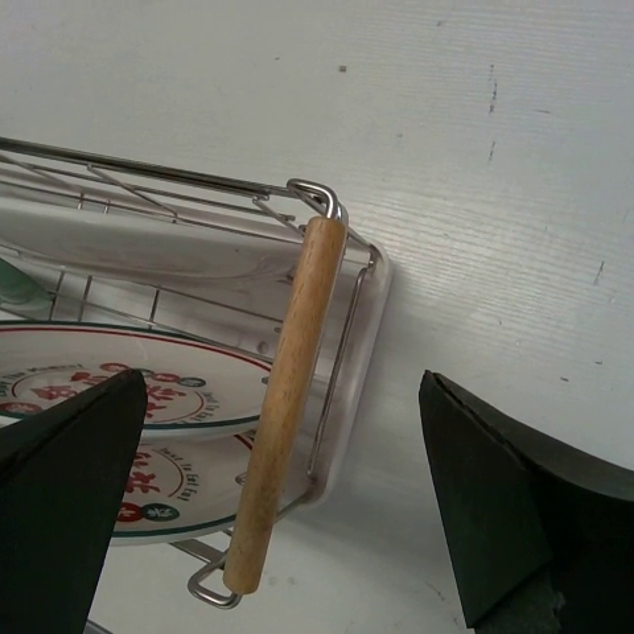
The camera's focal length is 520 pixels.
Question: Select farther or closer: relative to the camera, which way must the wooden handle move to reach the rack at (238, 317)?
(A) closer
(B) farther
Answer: (B)

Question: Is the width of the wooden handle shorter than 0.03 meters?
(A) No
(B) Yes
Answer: (B)

